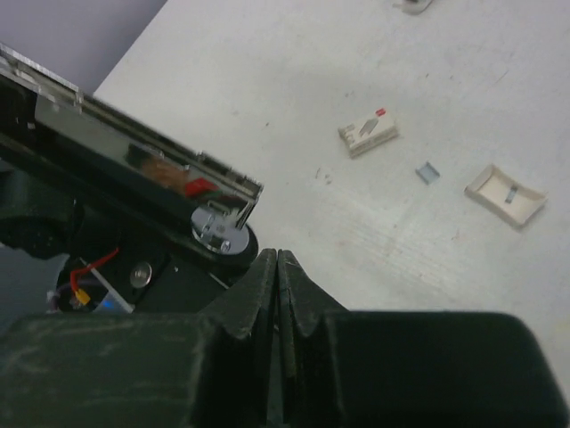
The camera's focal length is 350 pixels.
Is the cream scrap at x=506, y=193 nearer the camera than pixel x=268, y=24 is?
Yes.

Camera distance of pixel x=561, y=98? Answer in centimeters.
~30.8 centimeters.

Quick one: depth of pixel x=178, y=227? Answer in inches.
~6.5 inches.

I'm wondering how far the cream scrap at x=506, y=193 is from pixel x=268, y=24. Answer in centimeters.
~37.2 centimeters.

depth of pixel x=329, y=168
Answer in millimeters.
~368 millimeters.

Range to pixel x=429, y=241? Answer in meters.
~0.306 meters.

